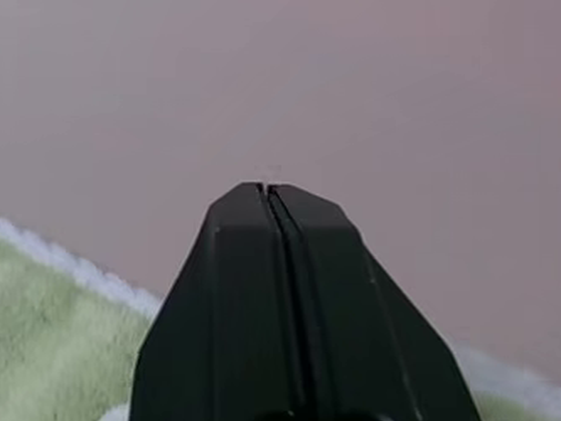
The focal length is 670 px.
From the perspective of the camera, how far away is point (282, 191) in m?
0.091

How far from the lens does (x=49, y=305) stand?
0.557 ft

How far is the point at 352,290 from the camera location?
71mm

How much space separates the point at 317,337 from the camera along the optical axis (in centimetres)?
6.6

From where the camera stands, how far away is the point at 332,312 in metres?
0.068

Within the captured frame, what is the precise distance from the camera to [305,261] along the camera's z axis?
0.074 metres

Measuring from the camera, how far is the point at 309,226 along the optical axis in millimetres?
79

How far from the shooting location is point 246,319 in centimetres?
6.6

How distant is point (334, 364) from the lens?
0.063 m
